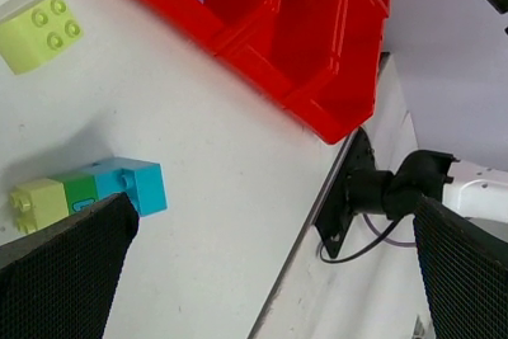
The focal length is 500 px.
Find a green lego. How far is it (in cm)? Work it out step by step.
Location: (40, 32)
Edges: (0, 53), (72, 12)
Apparent span = √((72 − 0)² + (53 − 12)²) = 83 px
Physical span ≈ 5.0 cm
Depth = focal length × physical span ÷ apparent span = 500 × 5.0 ÷ 83 = 30.1 cm
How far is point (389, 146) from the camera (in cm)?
85.5
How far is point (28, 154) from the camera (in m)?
0.316
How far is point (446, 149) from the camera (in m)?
0.979
